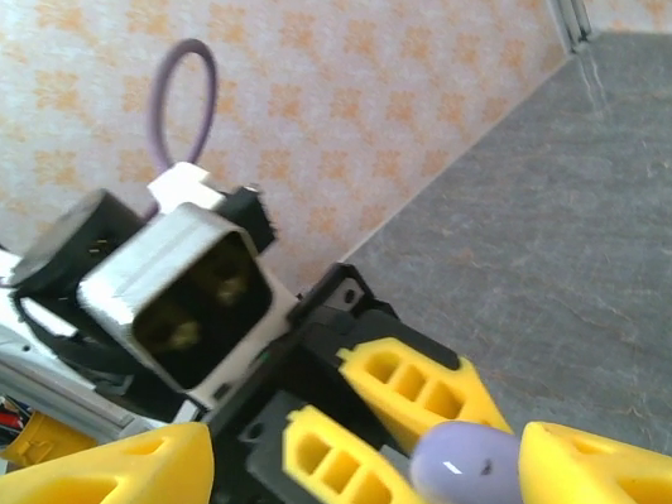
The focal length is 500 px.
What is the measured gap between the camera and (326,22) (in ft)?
2.27

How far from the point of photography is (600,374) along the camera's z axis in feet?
1.37

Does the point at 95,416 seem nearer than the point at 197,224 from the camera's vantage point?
No

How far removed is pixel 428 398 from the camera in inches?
5.78

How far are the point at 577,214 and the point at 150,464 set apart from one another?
57.1 cm

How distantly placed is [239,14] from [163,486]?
677 millimetres

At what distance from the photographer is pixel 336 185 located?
0.80 metres

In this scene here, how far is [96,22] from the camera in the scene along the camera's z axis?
1.957 feet

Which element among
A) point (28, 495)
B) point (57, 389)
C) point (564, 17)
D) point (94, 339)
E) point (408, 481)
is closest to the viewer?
point (28, 495)

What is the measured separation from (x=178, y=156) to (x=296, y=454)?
0.61 m

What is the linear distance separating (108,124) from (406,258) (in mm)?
424

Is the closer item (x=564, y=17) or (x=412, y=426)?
(x=412, y=426)

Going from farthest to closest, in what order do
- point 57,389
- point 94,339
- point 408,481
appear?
point 57,389 > point 94,339 > point 408,481

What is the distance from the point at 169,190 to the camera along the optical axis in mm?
170

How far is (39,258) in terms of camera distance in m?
0.21

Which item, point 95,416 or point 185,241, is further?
point 95,416

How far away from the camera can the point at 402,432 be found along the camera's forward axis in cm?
15.5

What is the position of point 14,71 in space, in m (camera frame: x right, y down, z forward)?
(-0.369, -0.208, 0.588)

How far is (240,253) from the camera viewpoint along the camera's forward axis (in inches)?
5.64

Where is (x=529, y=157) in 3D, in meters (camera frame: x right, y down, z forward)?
(0.267, -0.130, 0.665)

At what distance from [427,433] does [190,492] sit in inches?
2.48

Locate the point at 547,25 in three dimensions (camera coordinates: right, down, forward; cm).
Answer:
(36.1, -38.6, 82.2)

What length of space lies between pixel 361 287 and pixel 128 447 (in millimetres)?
132
